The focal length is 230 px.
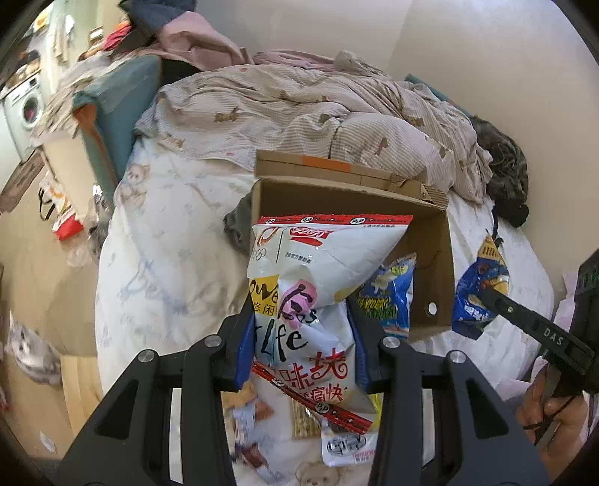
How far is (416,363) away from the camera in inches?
2.38

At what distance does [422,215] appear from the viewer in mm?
321

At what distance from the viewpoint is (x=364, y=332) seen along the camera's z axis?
0.082 m

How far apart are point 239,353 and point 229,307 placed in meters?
0.243

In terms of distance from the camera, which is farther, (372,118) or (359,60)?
(359,60)

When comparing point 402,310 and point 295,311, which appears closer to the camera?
point 295,311

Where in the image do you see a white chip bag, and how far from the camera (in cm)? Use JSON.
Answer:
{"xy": [318, 262], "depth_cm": 9.3}

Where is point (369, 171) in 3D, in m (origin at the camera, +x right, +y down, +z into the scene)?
(0.140, -0.138, 0.440)

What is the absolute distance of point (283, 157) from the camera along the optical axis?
1.300 feet

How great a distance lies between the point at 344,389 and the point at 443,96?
4.765ft

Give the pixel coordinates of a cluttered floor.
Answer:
(44, 262)

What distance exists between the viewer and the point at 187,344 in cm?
24.6

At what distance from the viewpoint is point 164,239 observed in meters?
0.330

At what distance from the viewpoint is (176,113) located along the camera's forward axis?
1.610ft

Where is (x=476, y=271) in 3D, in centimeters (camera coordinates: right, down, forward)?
(17.5, 3.1, 17.9)

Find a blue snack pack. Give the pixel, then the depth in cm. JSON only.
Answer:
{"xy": [389, 295], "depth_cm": 26.1}

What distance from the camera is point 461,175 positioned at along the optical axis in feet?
1.866

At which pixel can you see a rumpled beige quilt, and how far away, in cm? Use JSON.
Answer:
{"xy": [300, 105], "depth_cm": 55.4}

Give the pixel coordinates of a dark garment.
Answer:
(505, 168)

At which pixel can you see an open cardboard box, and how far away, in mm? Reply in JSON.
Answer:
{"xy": [434, 232], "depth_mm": 322}

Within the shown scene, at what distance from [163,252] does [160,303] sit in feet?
0.283

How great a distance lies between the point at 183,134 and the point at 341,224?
1.783 ft
